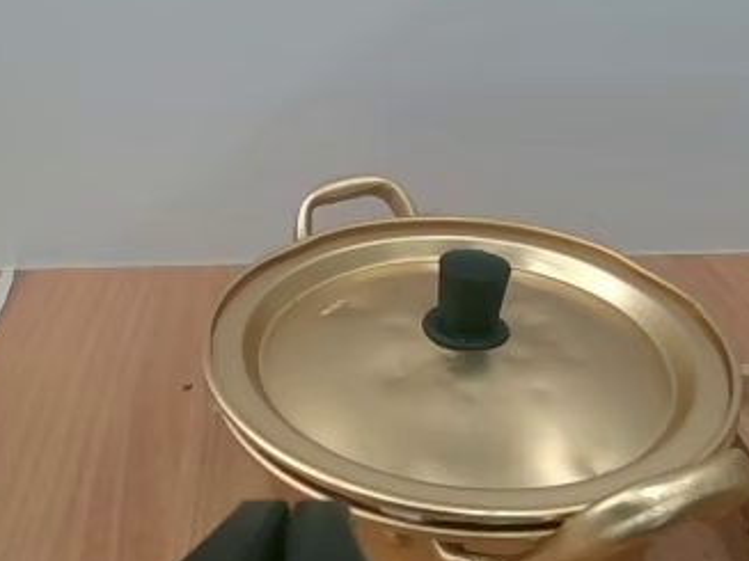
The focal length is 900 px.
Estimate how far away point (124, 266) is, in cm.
48.8
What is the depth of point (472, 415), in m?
0.255
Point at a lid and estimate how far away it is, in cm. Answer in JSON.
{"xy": [436, 369], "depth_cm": 27.0}
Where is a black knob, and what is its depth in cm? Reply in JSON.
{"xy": [468, 324], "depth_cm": 27.7}
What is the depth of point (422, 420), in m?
0.254
